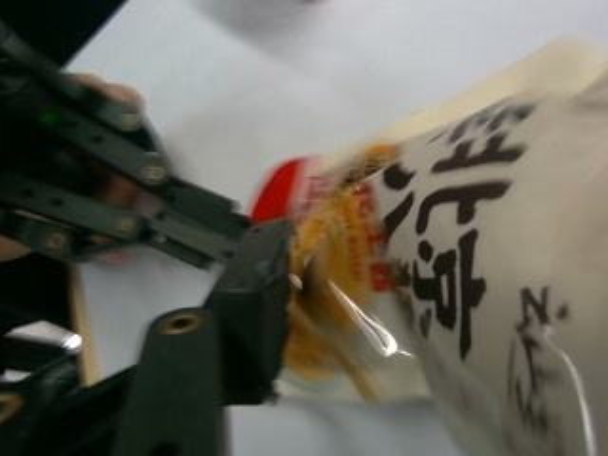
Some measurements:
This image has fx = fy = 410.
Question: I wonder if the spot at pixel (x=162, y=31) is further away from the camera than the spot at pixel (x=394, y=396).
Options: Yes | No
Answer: Yes

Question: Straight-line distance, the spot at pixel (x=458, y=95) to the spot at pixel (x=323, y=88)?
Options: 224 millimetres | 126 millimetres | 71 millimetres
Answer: 71 millimetres

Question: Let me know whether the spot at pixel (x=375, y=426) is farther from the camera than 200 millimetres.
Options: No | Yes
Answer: No

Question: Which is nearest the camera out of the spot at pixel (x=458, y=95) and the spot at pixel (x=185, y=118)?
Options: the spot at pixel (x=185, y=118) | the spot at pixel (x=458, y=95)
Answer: the spot at pixel (x=458, y=95)

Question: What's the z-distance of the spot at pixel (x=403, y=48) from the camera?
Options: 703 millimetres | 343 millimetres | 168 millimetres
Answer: 168 millimetres

